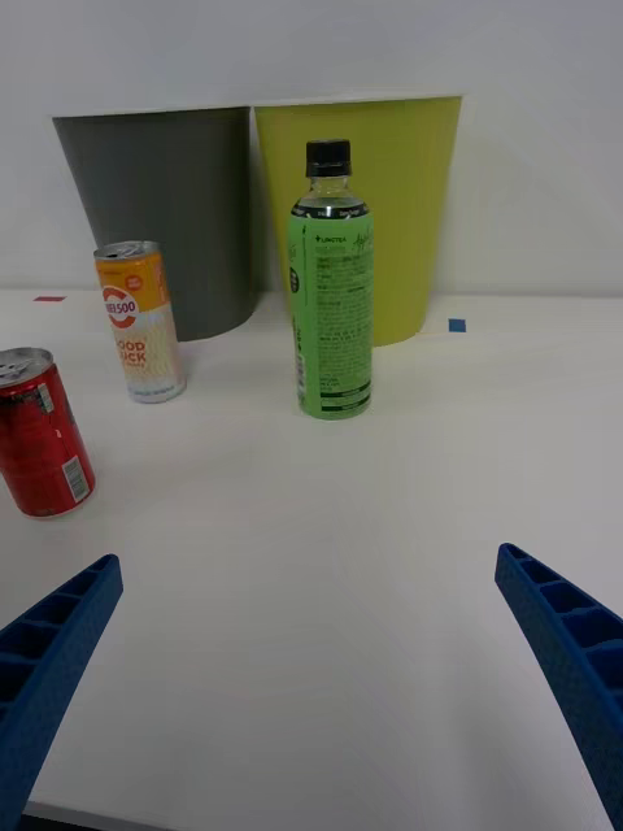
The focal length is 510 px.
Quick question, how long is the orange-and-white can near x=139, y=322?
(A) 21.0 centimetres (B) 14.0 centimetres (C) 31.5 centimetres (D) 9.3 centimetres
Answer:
(B) 14.0 centimetres
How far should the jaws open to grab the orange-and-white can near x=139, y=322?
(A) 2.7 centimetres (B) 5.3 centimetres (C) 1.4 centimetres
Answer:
(B) 5.3 centimetres
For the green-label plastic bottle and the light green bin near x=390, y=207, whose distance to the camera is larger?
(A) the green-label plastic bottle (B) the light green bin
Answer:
(B) the light green bin
